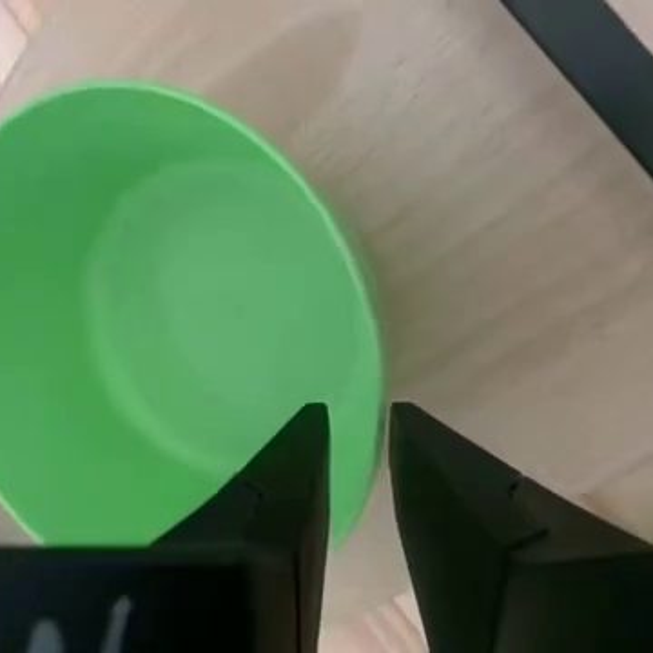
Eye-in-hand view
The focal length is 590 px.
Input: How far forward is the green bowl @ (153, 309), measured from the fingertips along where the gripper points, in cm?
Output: Around 6.2 centimetres forward.
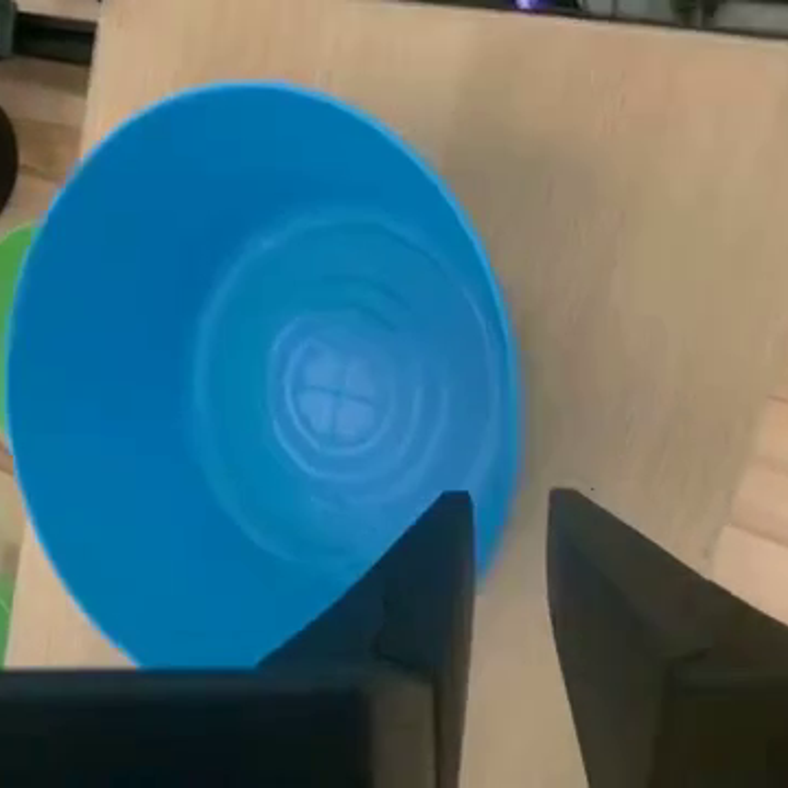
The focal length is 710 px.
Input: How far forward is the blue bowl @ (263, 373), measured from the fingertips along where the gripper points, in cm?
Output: Around 7.2 centimetres forward.
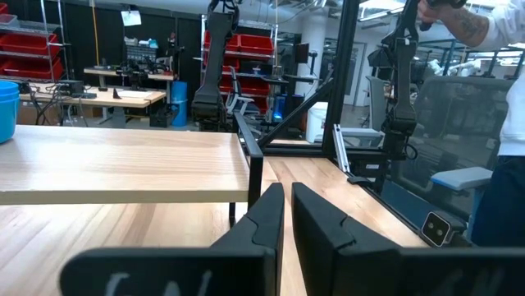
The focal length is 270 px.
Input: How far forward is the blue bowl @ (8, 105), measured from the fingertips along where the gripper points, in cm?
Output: Around 17.8 centimetres forward.
